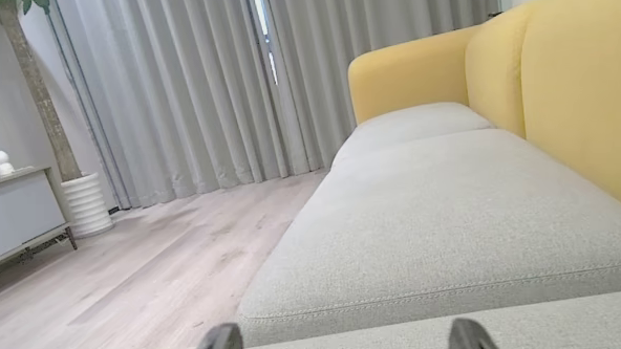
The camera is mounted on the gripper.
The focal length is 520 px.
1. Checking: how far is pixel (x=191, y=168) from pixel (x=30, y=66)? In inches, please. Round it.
Approx. 46 in
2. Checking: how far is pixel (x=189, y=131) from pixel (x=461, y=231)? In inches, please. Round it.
Approx. 138 in
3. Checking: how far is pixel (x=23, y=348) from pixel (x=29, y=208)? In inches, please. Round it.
Approx. 51 in
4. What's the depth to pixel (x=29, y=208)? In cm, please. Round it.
Approx. 280 cm
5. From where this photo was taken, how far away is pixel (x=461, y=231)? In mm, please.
Approx. 671 mm
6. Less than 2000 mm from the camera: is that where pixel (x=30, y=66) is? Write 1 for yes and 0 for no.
0
